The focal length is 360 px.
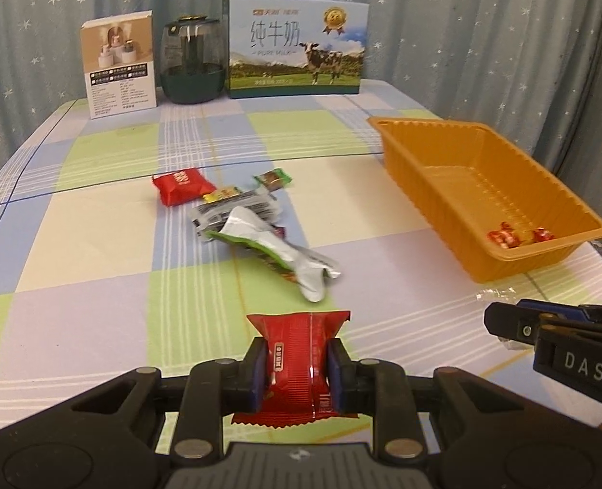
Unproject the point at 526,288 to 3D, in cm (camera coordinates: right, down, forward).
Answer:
(23.3, 4.3, 31.8)

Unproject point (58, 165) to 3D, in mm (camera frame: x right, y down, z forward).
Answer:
(-356, -120, 436)

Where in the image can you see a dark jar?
[190,62]

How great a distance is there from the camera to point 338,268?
30.7 cm

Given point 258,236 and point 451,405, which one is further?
point 258,236

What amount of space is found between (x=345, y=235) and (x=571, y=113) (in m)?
1.372

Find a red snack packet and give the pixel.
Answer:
[296,362]

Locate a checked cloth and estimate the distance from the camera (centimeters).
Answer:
[92, 291], 28.0 centimeters

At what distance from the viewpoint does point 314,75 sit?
0.670m

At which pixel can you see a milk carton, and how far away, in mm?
(296,47), 622 mm

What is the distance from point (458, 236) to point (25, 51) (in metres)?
0.987

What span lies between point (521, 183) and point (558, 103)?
3.596ft

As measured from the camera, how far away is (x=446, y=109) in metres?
1.085

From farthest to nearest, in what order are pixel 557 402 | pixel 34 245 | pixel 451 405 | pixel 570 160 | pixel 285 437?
pixel 570 160 → pixel 34 245 → pixel 557 402 → pixel 285 437 → pixel 451 405

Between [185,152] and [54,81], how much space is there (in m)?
0.576

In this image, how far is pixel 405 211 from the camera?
0.402m

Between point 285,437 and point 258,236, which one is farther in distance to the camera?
point 258,236

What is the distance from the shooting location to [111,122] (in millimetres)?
561

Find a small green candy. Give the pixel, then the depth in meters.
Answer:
[273,179], 0.410 meters

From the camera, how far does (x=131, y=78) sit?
22.04 inches

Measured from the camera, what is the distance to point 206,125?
54.3 cm

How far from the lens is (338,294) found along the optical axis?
0.984 ft

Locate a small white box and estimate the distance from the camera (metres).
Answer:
(120, 65), 0.534 metres
